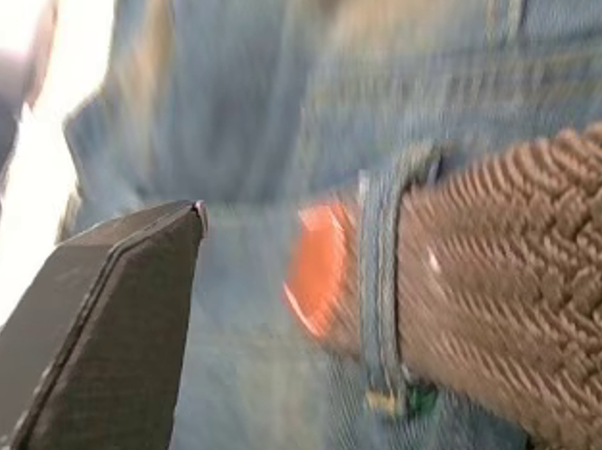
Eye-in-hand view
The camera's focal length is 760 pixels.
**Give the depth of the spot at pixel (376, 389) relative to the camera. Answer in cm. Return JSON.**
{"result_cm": 13.6}

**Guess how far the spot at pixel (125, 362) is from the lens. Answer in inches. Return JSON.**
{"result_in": 3.0}

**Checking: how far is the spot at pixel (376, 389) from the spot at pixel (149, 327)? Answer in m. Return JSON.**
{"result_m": 0.065}

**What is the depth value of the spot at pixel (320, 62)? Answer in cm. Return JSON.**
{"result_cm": 22.3}

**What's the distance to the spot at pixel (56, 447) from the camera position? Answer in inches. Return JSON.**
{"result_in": 2.6}

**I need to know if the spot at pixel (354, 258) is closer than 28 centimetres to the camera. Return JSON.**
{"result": true}

